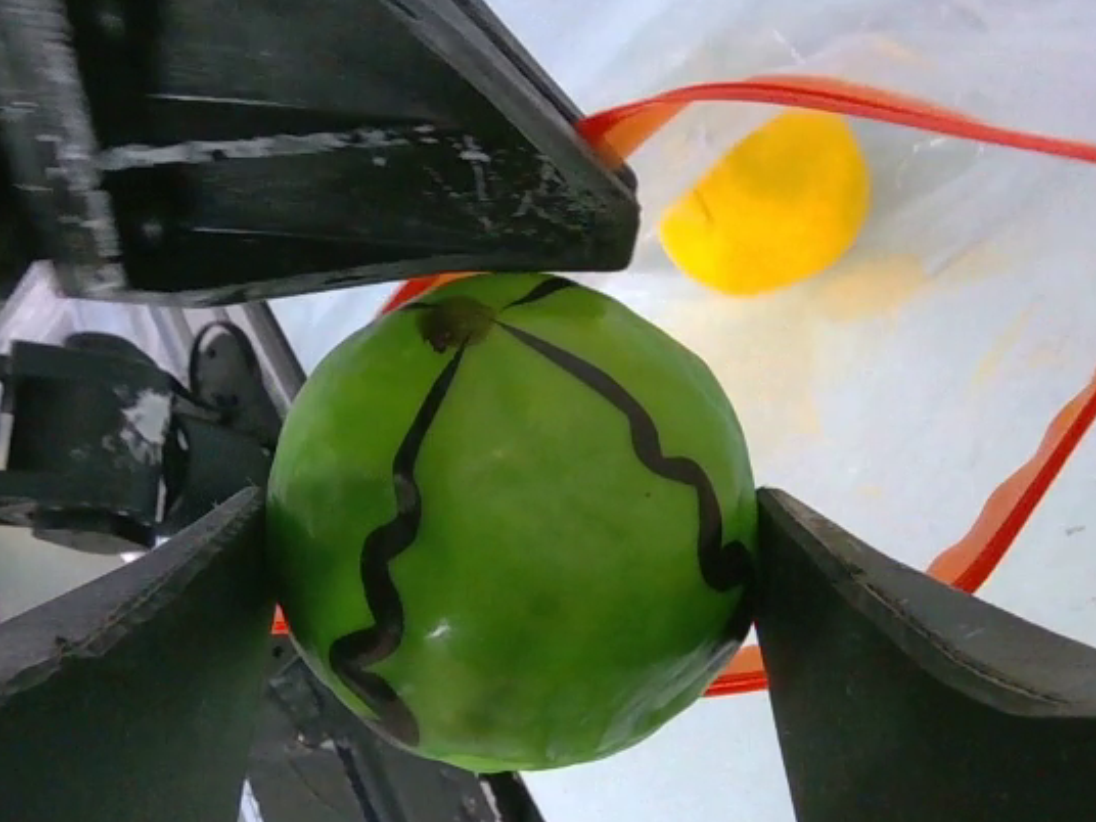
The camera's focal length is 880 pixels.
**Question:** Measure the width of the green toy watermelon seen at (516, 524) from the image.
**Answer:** 70 mm

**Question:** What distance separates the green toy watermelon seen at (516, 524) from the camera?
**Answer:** 111 mm

